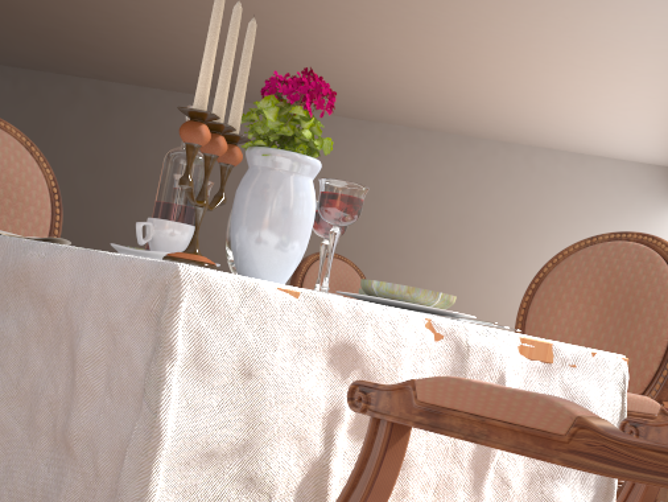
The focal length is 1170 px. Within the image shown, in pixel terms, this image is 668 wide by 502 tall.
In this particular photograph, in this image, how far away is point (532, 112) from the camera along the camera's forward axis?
16.3 m

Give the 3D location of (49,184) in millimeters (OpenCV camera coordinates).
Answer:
(-567, -131, 2368)

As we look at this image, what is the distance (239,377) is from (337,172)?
18.4 m

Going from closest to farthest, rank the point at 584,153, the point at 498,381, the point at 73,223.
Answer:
the point at 498,381 < the point at 584,153 < the point at 73,223

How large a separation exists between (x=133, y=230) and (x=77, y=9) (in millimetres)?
5443

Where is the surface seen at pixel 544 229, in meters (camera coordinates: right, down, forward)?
(3.37, -0.35, 18.70)

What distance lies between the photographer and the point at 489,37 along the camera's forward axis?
1290 cm

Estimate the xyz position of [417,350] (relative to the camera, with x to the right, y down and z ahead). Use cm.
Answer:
(9, 11, 129)

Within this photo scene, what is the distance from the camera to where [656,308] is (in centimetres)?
213

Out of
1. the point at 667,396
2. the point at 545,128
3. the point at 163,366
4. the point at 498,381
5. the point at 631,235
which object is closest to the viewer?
the point at 163,366

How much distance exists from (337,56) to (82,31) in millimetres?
3915

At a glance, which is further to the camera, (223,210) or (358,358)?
(223,210)

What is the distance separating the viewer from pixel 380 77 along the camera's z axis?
15959 mm

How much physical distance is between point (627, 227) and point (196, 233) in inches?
697

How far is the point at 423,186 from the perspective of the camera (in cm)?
1918

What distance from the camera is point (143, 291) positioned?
110 cm

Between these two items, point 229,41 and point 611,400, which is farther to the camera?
point 611,400

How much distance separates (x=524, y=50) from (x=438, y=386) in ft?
41.1

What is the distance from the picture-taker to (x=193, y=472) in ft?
3.58

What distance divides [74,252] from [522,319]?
1.32 meters

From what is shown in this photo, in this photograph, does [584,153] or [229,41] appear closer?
[229,41]

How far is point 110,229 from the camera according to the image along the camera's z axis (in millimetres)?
20247

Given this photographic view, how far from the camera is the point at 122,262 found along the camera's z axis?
113 cm
